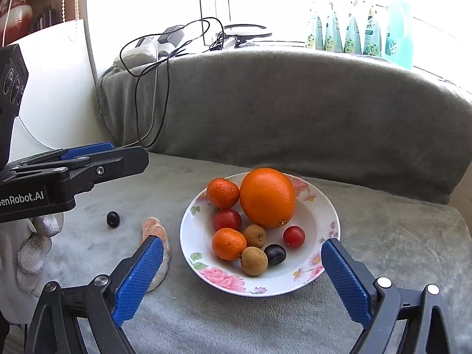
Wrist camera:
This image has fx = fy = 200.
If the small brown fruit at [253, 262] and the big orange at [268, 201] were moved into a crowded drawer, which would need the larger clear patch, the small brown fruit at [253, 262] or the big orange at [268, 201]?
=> the big orange
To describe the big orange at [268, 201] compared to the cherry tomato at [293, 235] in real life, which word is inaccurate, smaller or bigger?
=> smaller
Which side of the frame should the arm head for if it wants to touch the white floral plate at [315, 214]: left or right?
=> right
